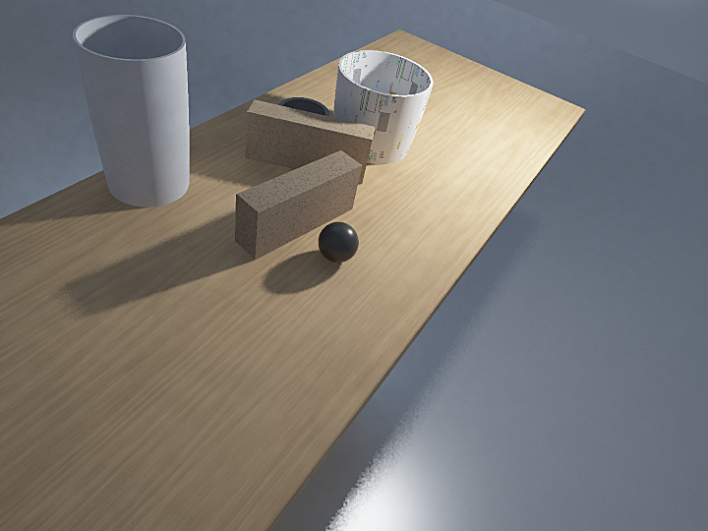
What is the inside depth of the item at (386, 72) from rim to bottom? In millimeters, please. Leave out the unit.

133

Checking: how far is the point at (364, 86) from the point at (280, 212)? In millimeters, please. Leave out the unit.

404

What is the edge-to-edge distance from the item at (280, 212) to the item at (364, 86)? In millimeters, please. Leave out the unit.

109

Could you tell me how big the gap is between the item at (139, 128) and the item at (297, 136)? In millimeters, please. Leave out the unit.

100

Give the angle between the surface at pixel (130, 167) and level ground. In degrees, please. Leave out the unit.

88

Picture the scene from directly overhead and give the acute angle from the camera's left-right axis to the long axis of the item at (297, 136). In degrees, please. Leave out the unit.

7

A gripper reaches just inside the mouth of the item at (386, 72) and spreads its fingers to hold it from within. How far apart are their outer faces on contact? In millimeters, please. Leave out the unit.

153

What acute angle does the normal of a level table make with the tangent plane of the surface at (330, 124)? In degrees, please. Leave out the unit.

90

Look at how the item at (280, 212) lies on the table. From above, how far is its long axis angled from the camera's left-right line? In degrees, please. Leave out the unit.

46

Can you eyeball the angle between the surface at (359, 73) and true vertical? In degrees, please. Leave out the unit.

2

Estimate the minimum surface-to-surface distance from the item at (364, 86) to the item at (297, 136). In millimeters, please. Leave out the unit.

18

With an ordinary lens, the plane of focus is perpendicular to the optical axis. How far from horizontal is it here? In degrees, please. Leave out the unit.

45

